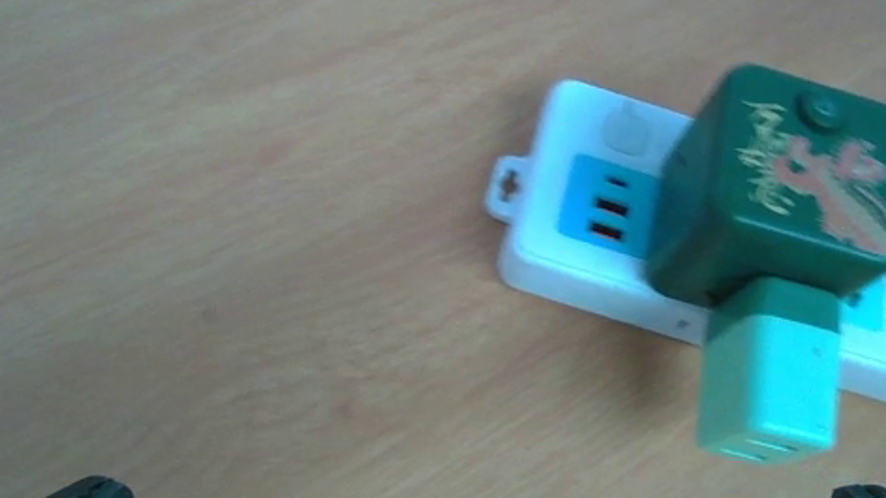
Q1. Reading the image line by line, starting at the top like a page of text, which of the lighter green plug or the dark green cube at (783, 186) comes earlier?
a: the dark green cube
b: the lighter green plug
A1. a

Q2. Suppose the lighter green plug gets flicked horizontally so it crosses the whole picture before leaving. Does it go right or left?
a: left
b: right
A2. a

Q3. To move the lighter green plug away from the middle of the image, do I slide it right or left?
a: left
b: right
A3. b

